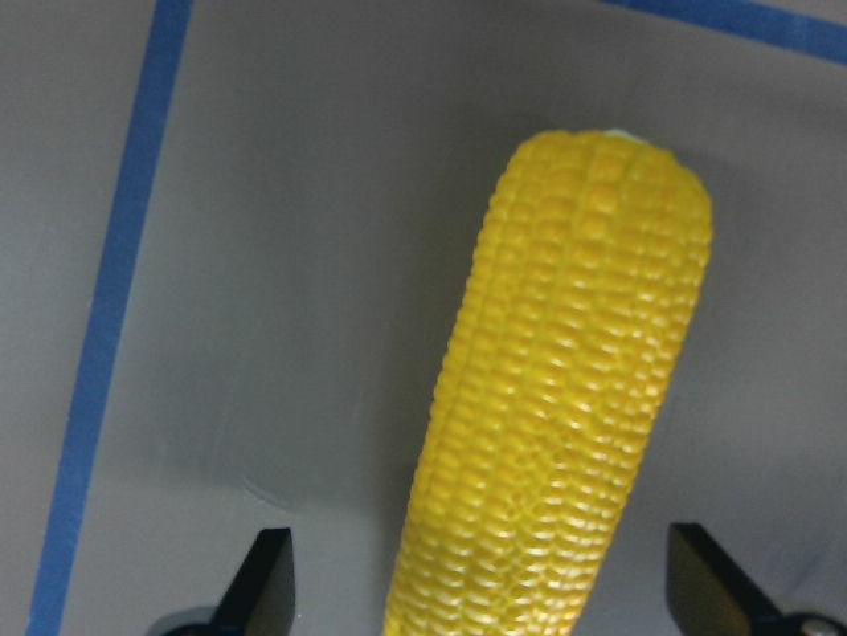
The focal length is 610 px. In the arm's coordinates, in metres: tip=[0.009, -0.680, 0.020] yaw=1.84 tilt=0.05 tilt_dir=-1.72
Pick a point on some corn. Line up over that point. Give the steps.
Corn: pixel (592, 252)
Going straight down, the gripper lands at: (474, 540)
Gap right in the picture ≈ 0.023 m
Gap up in the picture ≈ 0.073 m
Picture right, in the arm's axes = (cos(yaw), sin(yaw)) = (cos(1.84), sin(1.84)) = (-0.266, 0.964)
Picture up, in the arm's axes = (-sin(yaw), cos(yaw)) = (-0.964, -0.266)
Move = gap right × picture right + gap up × picture up = 0.023 × (-0.266, 0.964) + 0.073 × (-0.964, -0.266) = (-0.076, 0.003) m
Target = tip + move = (0.009, -0.680) + (-0.076, 0.003) = (-0.067, -0.677) m
Distance to move = √((-0.076)² + 0.003²) = 0.076 m
Lined up already (within 0.02 m)? 0.076 ≥ 0.02, so no
